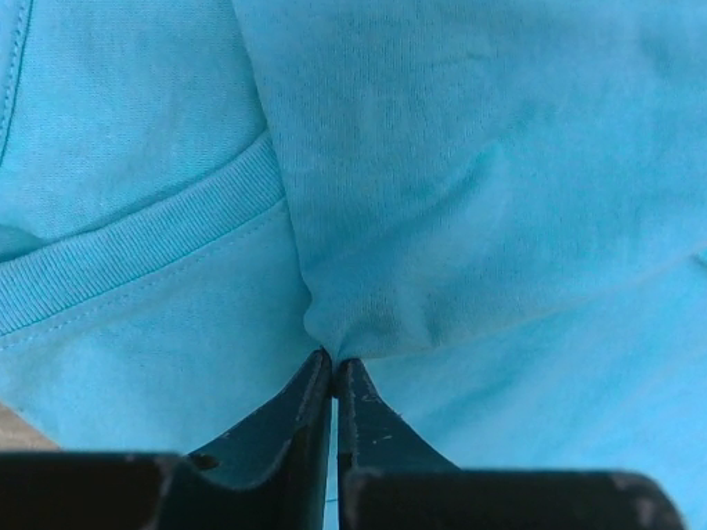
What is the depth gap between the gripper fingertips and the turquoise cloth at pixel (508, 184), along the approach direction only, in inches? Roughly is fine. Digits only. 2
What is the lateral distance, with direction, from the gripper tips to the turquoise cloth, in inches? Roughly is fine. 2 to the right
